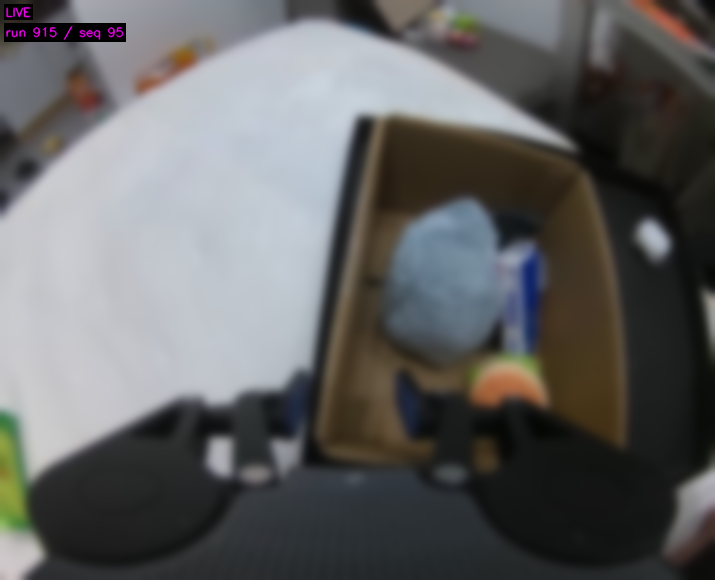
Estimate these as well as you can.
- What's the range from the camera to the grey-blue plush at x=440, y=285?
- Roughly 16.4cm from the viewpoint.
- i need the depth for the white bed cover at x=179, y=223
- That's 28.7cm.
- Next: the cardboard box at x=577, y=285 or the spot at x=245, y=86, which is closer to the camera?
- Should be the cardboard box at x=577, y=285.
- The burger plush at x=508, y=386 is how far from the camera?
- Close to 17.3cm.
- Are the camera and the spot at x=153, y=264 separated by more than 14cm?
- yes
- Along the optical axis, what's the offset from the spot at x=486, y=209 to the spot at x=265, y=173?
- By about 6.2cm.
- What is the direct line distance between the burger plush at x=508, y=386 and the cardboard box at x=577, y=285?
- Roughly 8.5cm in a straight line.
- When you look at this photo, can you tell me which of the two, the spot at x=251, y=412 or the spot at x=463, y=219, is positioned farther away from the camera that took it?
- The spot at x=463, y=219 lies farther out.
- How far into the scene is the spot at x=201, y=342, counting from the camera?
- Close to 23.3cm.
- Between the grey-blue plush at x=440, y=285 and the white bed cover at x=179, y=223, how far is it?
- Around 25.6cm, point to point.
